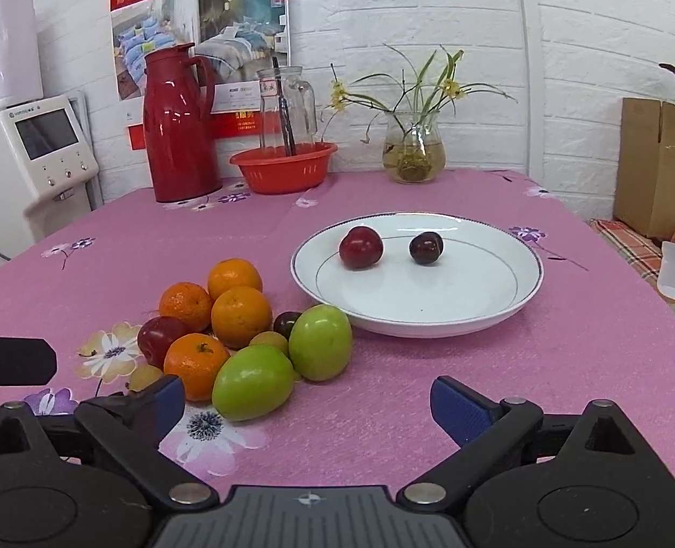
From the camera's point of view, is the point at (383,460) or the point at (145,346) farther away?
point at (145,346)
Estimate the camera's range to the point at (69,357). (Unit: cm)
26.6
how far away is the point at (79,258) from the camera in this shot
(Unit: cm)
46.7
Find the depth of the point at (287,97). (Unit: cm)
60.4
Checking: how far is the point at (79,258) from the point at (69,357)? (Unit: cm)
25.9
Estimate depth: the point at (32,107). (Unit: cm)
61.7
